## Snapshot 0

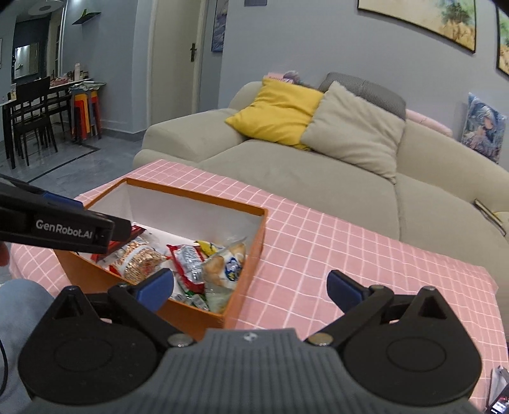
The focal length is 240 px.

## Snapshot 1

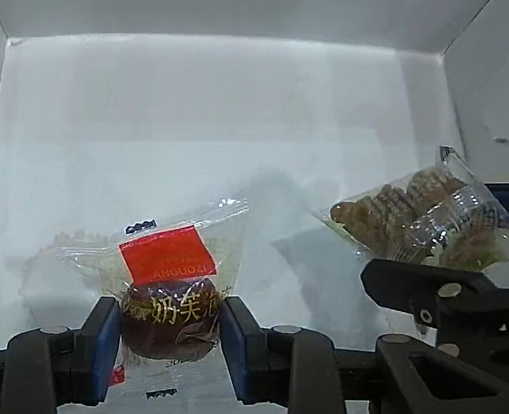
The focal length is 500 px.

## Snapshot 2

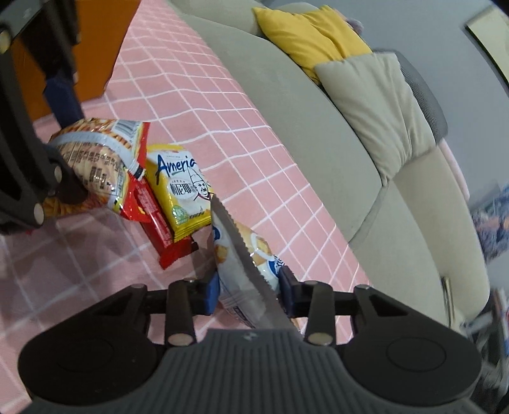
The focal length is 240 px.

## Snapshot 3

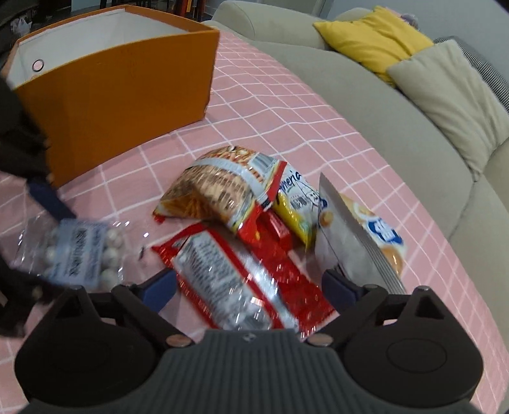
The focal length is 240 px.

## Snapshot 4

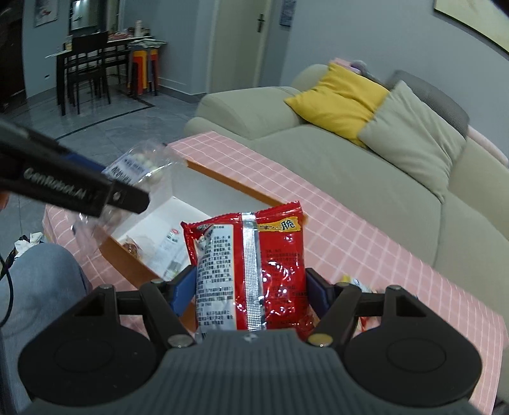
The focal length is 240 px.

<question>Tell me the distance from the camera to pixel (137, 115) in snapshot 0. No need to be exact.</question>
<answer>2.04 m.</answer>
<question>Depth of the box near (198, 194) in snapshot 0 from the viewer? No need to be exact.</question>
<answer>0.40 m.</answer>
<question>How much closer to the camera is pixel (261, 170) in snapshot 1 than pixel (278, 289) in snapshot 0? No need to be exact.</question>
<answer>0.12 m.</answer>
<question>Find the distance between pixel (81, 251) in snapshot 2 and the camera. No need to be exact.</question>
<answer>0.13 m.</answer>
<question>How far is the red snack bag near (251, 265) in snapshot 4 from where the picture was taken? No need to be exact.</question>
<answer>0.13 m.</answer>
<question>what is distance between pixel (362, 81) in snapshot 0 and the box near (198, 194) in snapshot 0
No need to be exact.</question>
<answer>1.18 m.</answer>
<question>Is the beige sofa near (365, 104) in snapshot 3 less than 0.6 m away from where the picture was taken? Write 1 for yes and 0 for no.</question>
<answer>1</answer>
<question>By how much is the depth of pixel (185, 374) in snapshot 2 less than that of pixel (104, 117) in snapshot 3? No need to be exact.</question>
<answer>0.13 m.</answer>
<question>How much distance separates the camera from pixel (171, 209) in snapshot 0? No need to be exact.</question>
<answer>0.44 m.</answer>
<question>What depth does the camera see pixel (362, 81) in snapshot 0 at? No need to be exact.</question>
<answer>1.06 m.</answer>
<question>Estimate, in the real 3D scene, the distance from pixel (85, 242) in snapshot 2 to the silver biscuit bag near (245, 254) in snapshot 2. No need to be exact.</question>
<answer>0.11 m.</answer>
